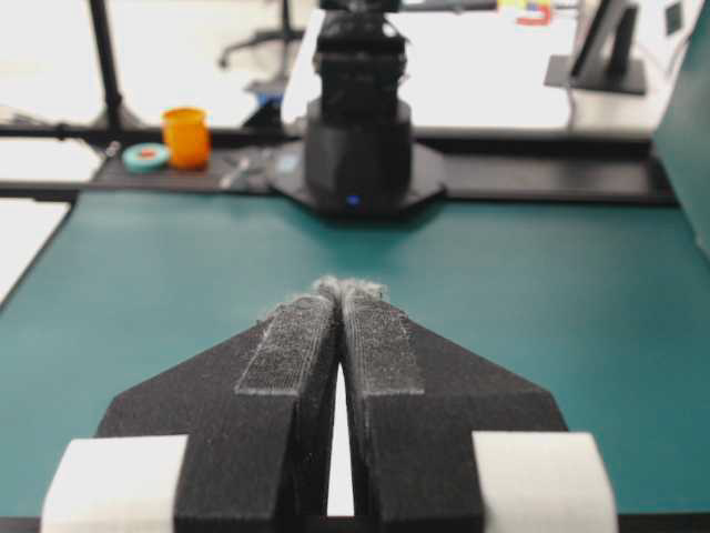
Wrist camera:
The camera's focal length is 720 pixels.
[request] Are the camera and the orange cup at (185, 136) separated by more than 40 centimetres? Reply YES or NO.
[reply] YES
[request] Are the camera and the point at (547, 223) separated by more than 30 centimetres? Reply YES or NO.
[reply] YES
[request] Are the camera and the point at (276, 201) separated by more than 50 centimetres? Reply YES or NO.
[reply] YES
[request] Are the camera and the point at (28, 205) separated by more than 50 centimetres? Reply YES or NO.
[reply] YES
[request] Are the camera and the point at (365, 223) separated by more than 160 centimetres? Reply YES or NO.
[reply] NO
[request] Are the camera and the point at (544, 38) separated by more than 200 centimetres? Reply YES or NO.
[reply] NO
